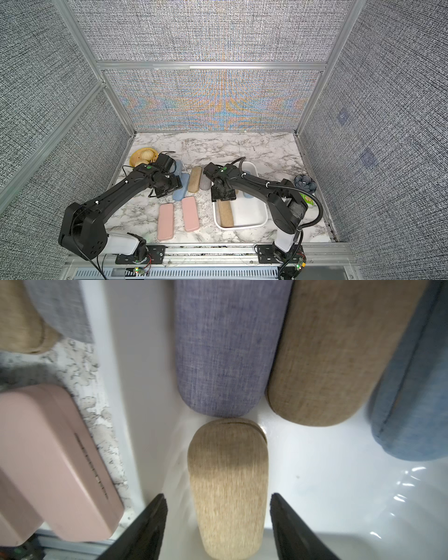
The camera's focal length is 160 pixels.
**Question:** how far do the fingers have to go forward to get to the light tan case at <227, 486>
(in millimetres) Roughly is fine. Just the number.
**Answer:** 23

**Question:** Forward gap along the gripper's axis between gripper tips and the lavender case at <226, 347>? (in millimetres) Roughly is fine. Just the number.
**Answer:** 32

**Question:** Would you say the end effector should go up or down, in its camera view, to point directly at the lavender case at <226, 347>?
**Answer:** up

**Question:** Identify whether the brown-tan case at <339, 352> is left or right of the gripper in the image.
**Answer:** right

